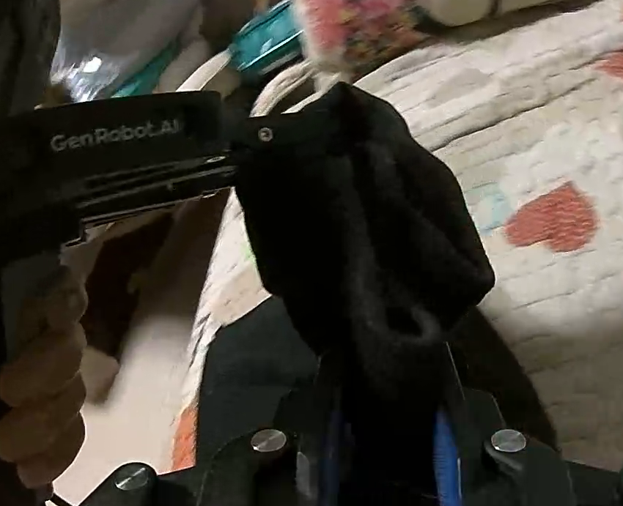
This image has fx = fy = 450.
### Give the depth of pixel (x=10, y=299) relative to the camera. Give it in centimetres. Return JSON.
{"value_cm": 12.0}

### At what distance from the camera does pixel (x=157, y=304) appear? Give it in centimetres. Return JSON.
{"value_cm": 129.5}

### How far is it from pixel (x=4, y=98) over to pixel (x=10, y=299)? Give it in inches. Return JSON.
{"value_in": 2.7}

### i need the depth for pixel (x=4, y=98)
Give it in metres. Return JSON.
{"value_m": 0.123}

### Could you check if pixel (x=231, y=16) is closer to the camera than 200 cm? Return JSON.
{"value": true}

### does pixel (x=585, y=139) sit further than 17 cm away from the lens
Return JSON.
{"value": true}

